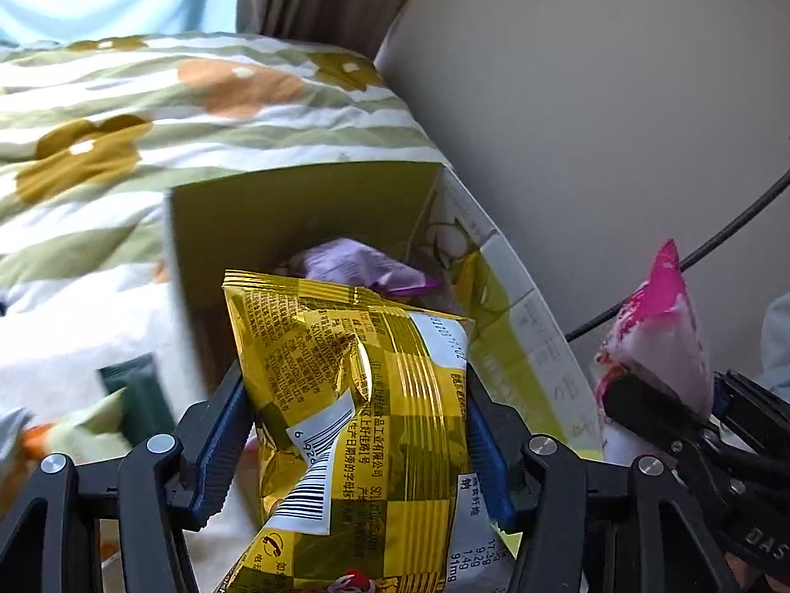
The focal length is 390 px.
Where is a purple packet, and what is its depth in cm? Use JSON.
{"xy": [356, 263], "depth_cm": 28.8}
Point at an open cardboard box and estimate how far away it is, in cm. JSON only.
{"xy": [292, 206], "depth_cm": 30.2}
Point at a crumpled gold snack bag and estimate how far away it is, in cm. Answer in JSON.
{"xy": [375, 434], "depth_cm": 8.3}
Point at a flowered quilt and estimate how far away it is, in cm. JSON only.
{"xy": [71, 124], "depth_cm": 57.9}
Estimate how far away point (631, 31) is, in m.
0.534
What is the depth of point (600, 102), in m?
0.653
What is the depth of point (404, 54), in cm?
119.6
